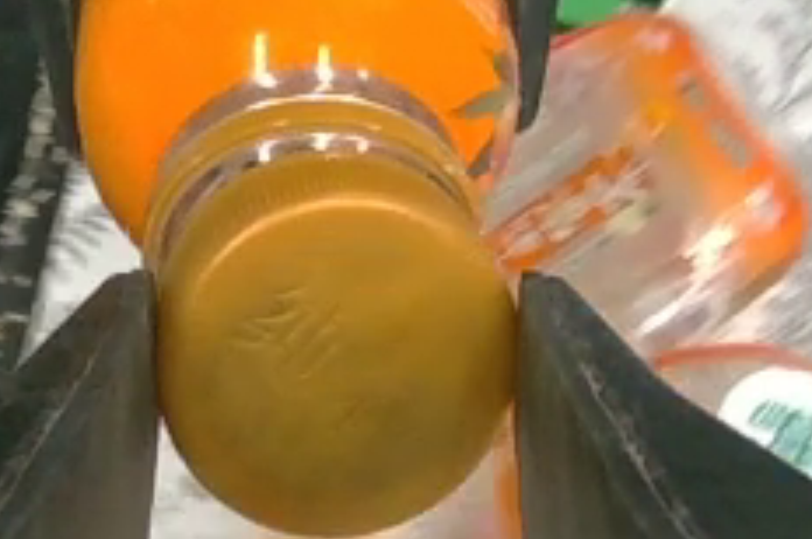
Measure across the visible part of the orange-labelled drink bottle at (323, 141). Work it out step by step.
Actual span ≈ 5.6 cm
Opposite edges: (85, 141), (509, 141)
Span in pixels = 509 - 85 = 424 px
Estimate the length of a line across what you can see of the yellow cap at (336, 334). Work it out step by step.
Actual span ≈ 4.1 cm
Opposite edges: (336, 155), (336, 533)
Span in pixels = 533 - 155 = 378 px
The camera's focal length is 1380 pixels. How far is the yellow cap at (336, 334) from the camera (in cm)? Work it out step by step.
Depth = focal length * actual span / span in pixels = 1380 * 4.1 / 378 = 15.0 cm
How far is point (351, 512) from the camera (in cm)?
14.7
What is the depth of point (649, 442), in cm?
9.7
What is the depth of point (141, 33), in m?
0.17
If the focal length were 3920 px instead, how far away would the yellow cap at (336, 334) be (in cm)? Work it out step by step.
Depth = focal length * actual span / span in pixels = 3920 * 4.1 / 378 = 42.5 cm
